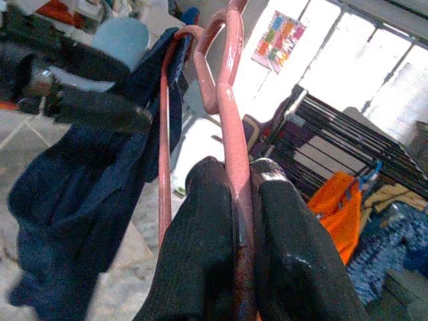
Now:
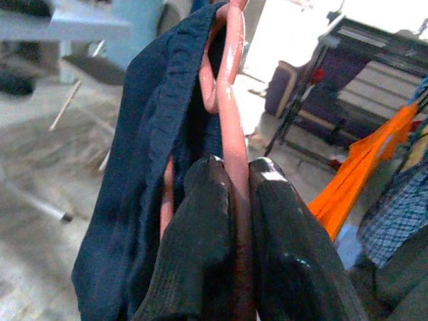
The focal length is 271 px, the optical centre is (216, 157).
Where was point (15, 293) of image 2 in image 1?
out of view
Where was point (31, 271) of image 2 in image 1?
out of view
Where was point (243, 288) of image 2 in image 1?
on the gripper
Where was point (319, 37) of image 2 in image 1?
[288, 113]
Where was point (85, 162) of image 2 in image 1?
hidden
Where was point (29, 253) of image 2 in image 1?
out of view
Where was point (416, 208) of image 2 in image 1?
[360, 284]
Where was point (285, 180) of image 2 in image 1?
on the gripper
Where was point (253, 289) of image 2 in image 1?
on the gripper
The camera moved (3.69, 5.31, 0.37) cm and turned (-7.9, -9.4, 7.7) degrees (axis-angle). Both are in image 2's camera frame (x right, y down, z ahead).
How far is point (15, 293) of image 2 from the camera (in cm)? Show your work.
Match in image 1: out of view, so can't triangulate
Estimated depth ≈ 75.0 cm
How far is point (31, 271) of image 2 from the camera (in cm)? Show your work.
Match in image 1: out of view, so can't triangulate
Estimated depth ≈ 79.9 cm
